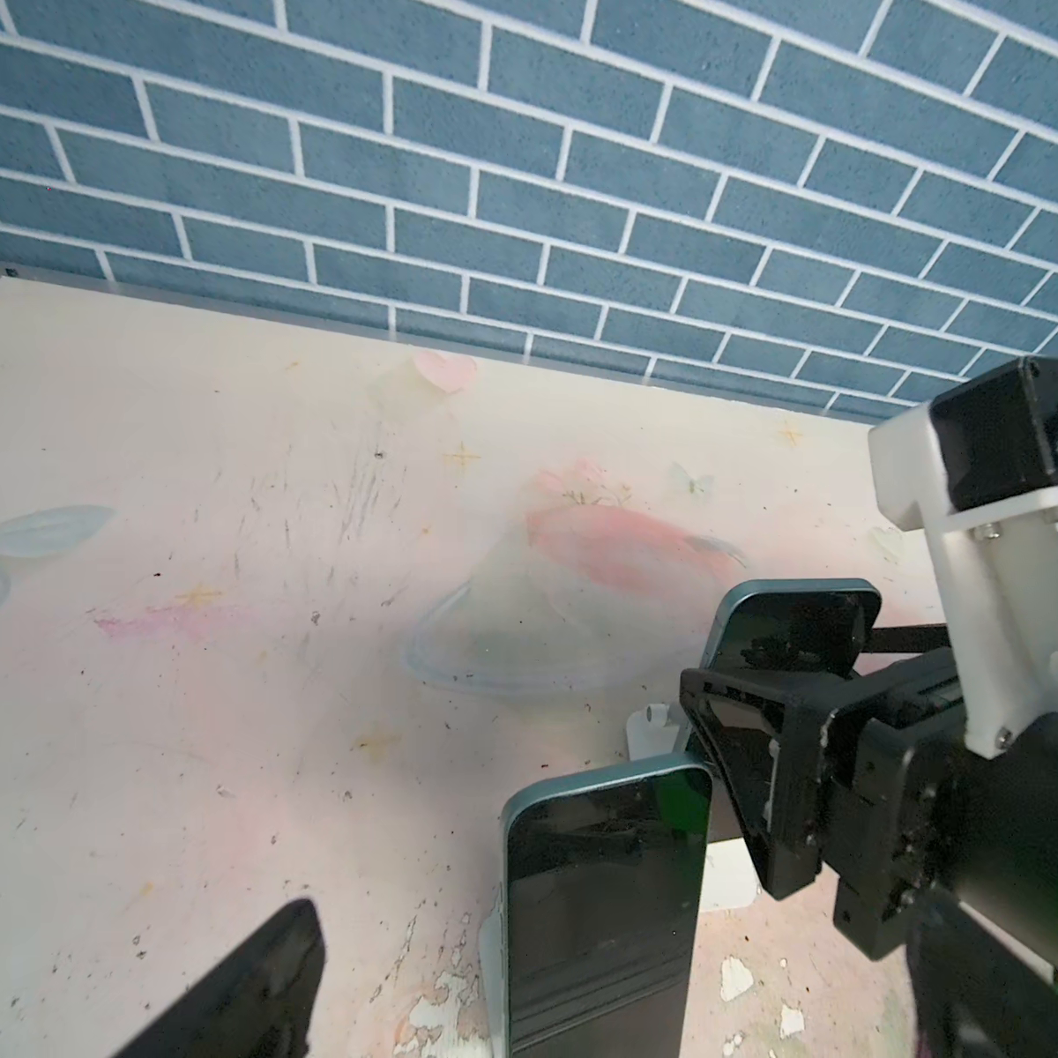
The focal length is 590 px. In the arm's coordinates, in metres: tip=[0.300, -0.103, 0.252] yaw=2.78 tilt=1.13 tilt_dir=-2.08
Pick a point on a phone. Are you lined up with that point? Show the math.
Phone: at (607, 835)
Spot straight below the gripper: (505, 966)
Gap right in the picture ≈ 0.023 m
Gap up in the picture ≈ 0.030 m
Picture right, in the arm's axes = (cos(yaw), sin(yaw)) = (cos(2.78), sin(2.78)) = (-0.935, 0.354)
Picture up, in the arm's axes = (-sin(yaw), cos(yaw)) = (-0.354, -0.935)
Move = gap right × picture right + gap up × picture up = 0.023 × (-0.935, 0.354) + 0.030 × (-0.354, -0.935) = (-0.032, -0.020) m
Goal = tip + move = (0.300, -0.103) + (-0.032, -0.020) = (0.268, -0.123) m
Length of the move = √((-0.032)² + (-0.020)²) = 0.038 m
Lined up (within 0.02 m)? 0.038 ≥ 0.02, so no
